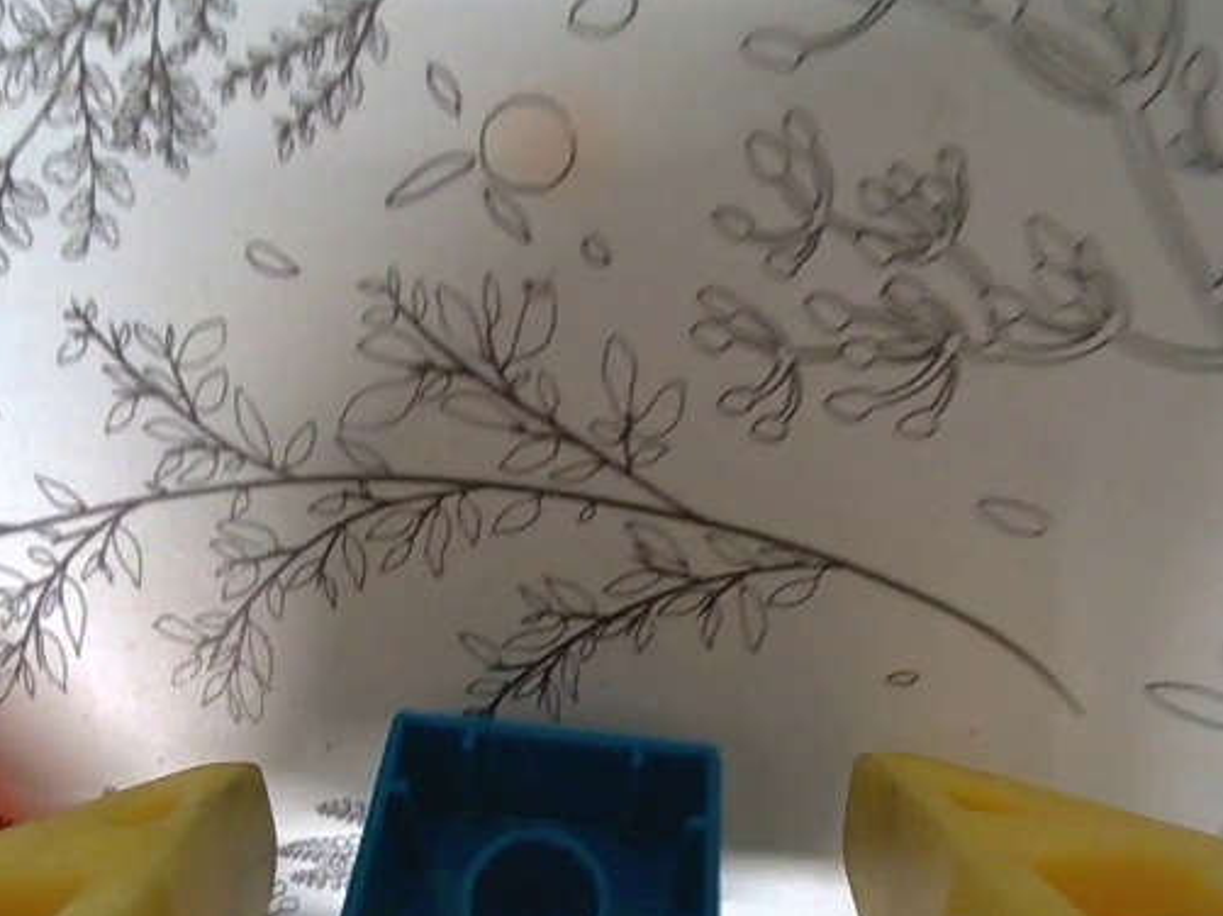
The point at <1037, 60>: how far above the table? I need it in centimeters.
0.0
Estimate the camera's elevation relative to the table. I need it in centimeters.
9.3
